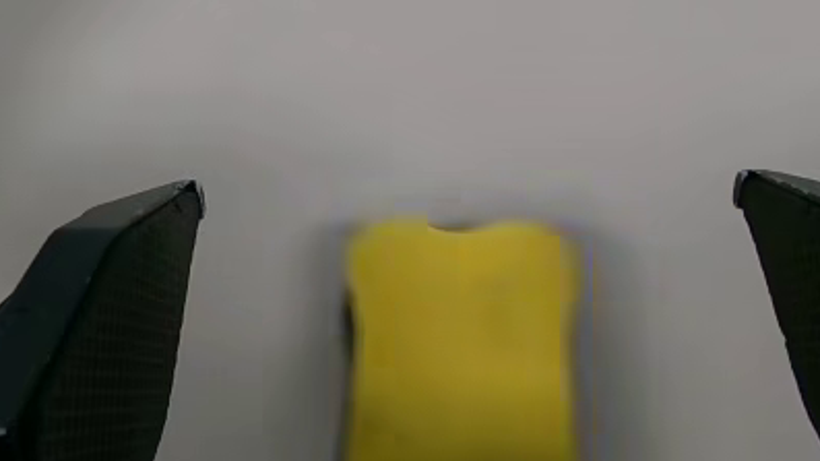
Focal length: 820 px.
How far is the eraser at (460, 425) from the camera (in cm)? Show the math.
Actual size ≈ 3.4 cm
Edges: (343, 425), (575, 425)
Size in pixels = 575 - 343 = 232 px
Depth = focal length × actual size / size in pixels = 820 × 3.4 / 232 = 12.0 cm
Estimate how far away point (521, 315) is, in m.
0.127
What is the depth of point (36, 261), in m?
0.073
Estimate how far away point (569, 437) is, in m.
0.119
